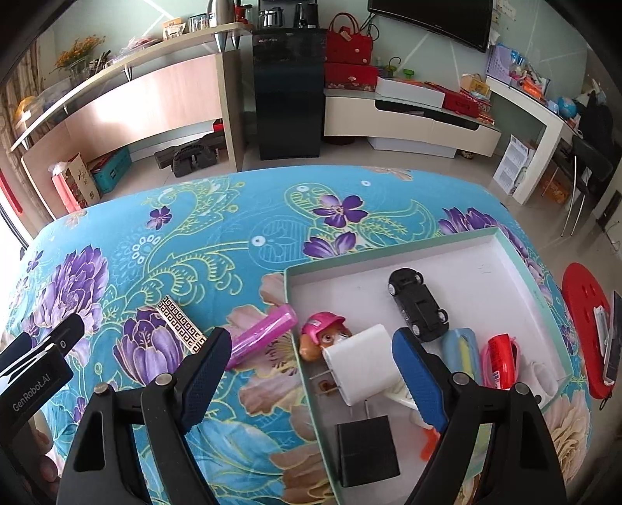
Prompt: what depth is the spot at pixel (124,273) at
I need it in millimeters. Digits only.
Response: 233

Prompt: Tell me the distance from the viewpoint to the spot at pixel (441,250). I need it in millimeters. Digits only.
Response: 252

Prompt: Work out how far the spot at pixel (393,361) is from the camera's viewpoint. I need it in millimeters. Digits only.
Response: 137

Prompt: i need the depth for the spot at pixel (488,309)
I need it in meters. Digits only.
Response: 0.213

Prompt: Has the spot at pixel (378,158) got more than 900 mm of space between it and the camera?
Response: yes

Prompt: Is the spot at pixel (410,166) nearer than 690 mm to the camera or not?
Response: no

